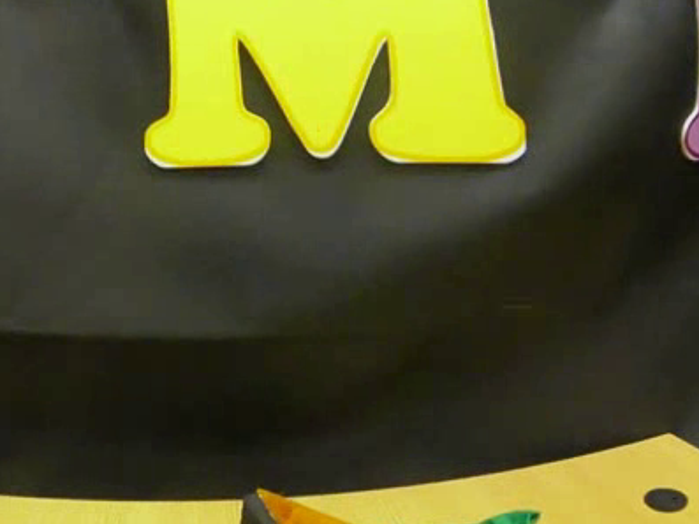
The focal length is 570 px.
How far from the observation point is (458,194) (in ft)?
1.596

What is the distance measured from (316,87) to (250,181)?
10.3 centimetres

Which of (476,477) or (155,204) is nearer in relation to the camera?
(155,204)

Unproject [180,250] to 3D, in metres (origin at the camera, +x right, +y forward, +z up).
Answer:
(-0.129, 0.416, 0.010)

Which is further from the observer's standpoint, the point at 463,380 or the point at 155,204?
the point at 463,380

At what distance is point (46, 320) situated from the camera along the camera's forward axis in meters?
0.392

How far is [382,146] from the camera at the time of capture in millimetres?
449

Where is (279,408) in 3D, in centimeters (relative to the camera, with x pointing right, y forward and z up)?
(-5.6, 47.6, -14.4)

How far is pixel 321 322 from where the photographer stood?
0.465 meters

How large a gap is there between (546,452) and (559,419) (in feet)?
0.145

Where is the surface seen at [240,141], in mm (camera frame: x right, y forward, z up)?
(-81, 426, 106)

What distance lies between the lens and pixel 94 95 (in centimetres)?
38.7

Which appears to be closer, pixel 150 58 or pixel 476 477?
pixel 150 58

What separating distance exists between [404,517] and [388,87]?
16.42 inches

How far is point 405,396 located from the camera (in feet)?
1.686

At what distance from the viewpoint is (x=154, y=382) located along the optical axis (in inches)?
17.22

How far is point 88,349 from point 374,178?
11.08 inches

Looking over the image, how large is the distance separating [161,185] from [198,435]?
245 mm

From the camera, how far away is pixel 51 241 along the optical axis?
383 millimetres

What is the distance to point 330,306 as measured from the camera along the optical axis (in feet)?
1.522

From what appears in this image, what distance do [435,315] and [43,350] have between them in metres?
0.340
